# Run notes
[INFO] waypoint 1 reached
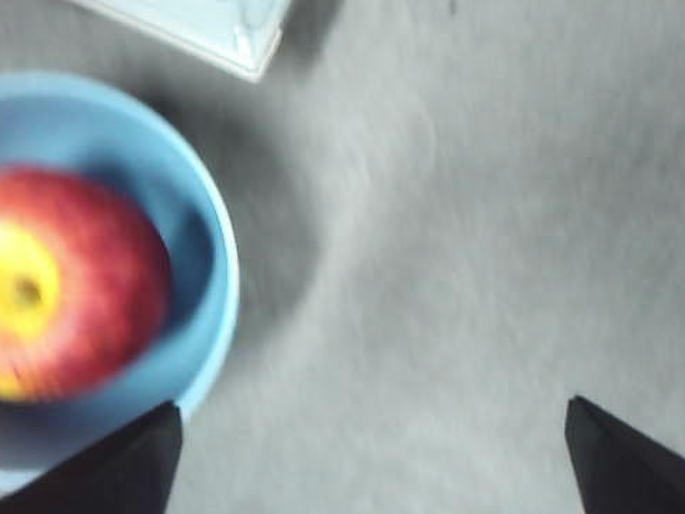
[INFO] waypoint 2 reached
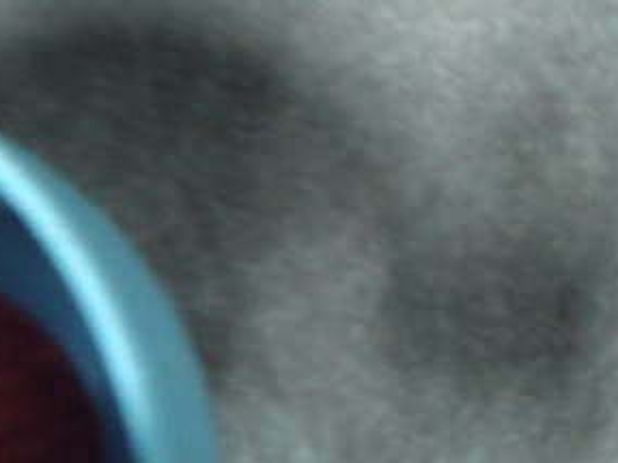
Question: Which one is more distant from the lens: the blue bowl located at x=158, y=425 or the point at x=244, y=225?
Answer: The point at x=244, y=225 is deeper.

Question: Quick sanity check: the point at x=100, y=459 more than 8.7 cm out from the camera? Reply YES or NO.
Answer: YES.

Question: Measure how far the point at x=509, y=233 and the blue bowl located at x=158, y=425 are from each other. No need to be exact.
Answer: Around 7 cm.

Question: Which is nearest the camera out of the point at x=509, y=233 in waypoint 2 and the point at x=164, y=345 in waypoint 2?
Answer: The point at x=164, y=345 in waypoint 2 is nearer.

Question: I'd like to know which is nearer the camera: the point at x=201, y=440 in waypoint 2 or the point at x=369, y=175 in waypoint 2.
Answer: The point at x=201, y=440 in waypoint 2 is the nearer one.

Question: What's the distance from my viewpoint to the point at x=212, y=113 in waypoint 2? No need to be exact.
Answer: Somewhere near 16 cm.

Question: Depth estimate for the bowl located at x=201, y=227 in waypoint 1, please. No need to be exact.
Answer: It's 23 cm away.

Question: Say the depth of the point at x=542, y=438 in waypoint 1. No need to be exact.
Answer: The depth is 25 cm.

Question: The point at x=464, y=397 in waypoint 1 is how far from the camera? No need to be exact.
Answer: Around 25 cm.

